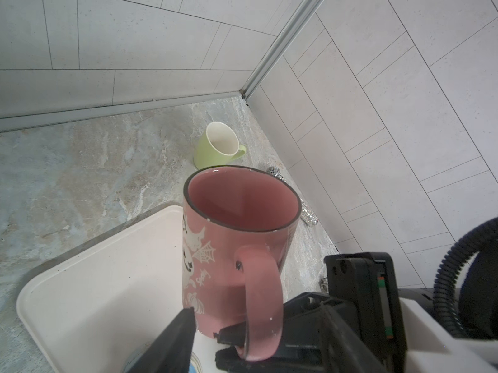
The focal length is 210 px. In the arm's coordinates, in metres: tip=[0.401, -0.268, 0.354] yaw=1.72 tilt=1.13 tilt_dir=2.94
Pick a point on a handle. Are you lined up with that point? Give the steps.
Handle: at (256, 262)
Spot straight below the gripper: (255, 314)
Offset right in the image ≈ 0.000 m
Offset up in the image ≈ 0.022 m
Image right, in the arm's axes = (cos(yaw), sin(yaw)) = (cos(1.72), sin(1.72)) = (-0.149, 0.989)
Image up, in the arm's axes = (-sin(yaw), cos(yaw)) = (-0.989, -0.149)
Move = offset right × image right + offset up × image up = 0.000 × (-0.149, 0.989) + 0.022 × (-0.989, -0.149) = (-0.022, -0.003) m
Goal = tip + move = (0.401, -0.268) + (-0.022, -0.003) = (0.379, -0.271) m
Distance to move = √((-0.022)² + (-0.003)²) = 0.022 m
Lined up (within 0.02 m)? 0.022 ≥ 0.02, so no
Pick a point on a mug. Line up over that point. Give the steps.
Mug: at (226, 145)
Spot straight below the gripper: (255, 314)
Offset right in the image ≈ 0.094 m (measured in the arm's xy plane; from this camera angle, the point appears left of the landing spot)
Offset up in the image ≈ 0.347 m
Image right, in the arm's axes = (cos(yaw), sin(yaw)) = (cos(1.72), sin(1.72)) = (-0.149, 0.989)
Image up, in the arm's axes = (-sin(yaw), cos(yaw)) = (-0.989, -0.149)
Move = offset right × image right + offset up × image up = 0.094 × (-0.149, 0.989) + 0.347 × (-0.989, -0.149) = (-0.357, 0.041) m
Goal = tip + move = (0.401, -0.268) + (-0.357, 0.041) = (0.044, -0.227) m
Distance to move = √((-0.357)² + 0.041²) = 0.359 m
Lined up before moving (within 0.02 m)? 0.359 ≥ 0.02, so no
